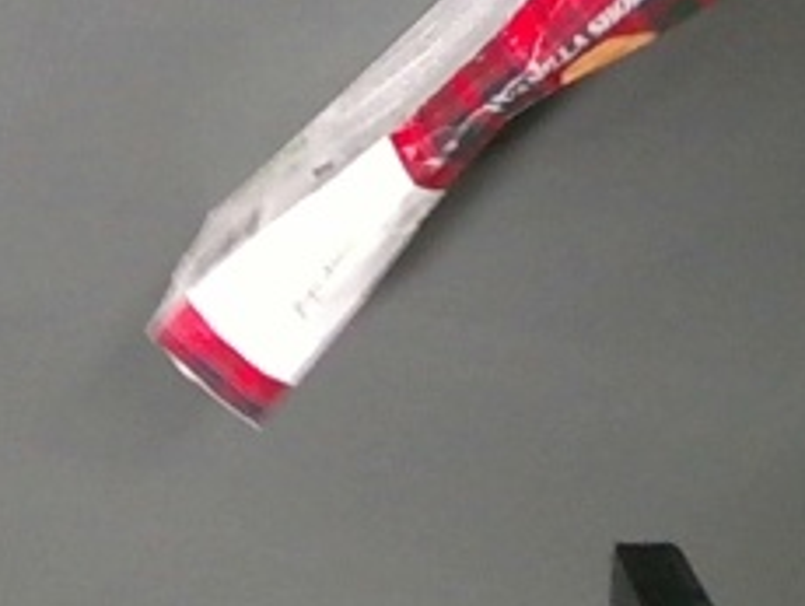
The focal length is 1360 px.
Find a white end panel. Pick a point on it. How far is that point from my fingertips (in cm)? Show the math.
Where the fingertips would meet: pixel (210, 562), depth ≈ 16.3 cm
White end panel: pixel (292, 274), depth ≈ 35.8 cm
Ahead = object depth - fingertip depth = 35.8 - 16.3 = 19.5 cm
Right of the fingertips ≈ 0.7 cm
Down from the fingertips ≈ -1.3 cm
Distance = √(ahead² + right² + down²) = √(19.5² + 0.7² + (-1.3)²) = 19.6 cm
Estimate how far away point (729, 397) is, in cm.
47.3
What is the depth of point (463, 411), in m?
0.485
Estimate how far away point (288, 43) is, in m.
0.448
